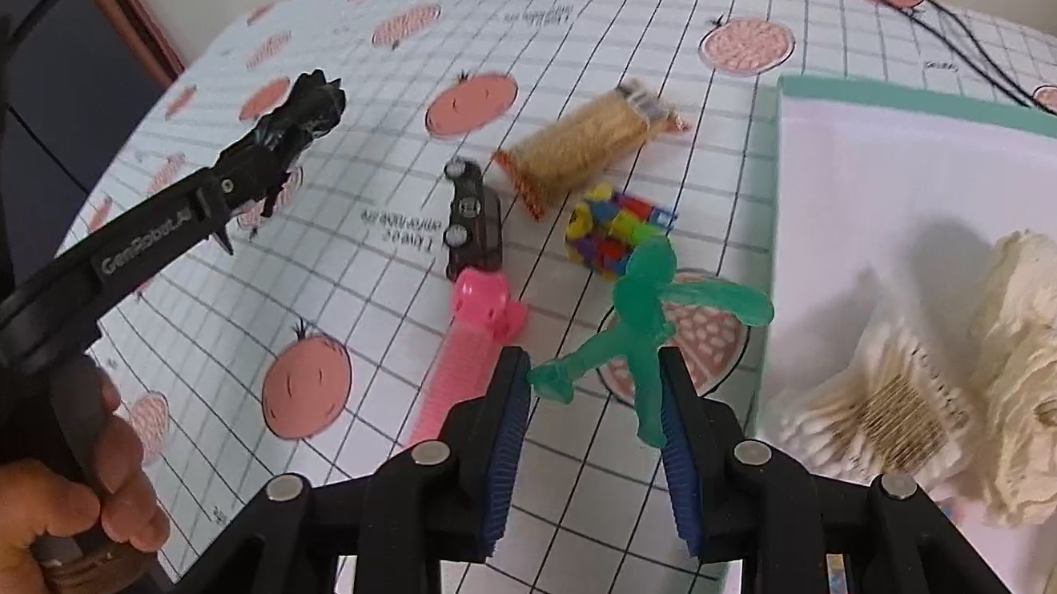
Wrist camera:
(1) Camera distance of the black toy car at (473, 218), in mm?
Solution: 234 mm
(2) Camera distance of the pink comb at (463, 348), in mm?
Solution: 198 mm
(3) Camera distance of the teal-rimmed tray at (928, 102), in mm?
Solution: 221 mm
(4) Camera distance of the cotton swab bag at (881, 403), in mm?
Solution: 141 mm
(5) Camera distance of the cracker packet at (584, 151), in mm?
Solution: 251 mm
